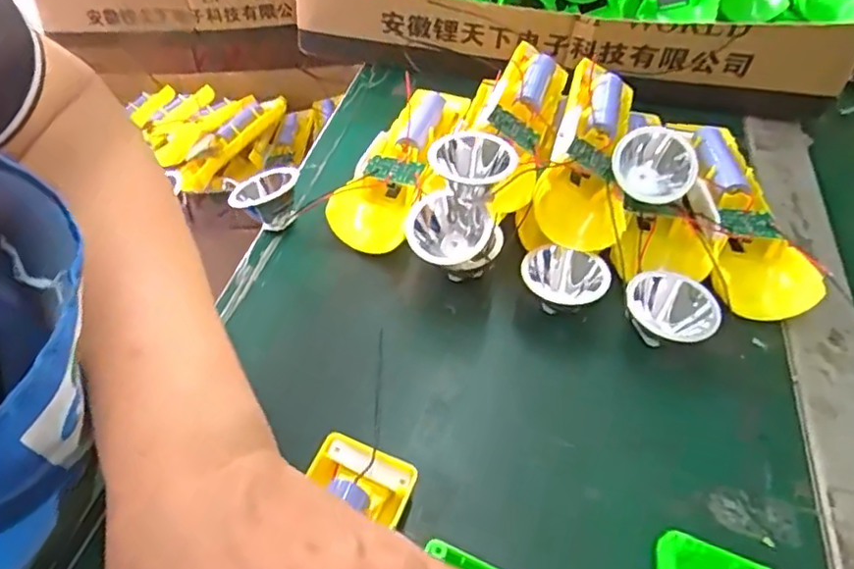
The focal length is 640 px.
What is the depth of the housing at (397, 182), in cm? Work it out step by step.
Edges: (430, 91), (352, 250)
Actual span ~ 11.4 cm
Span in the image = sqrt((430 - 352)**2 + (250 - 91)**2) = 177 px
Distance from the camera = focal length * actual span / span in the image = 640 * 11.4 / 177 = 41.2 cm
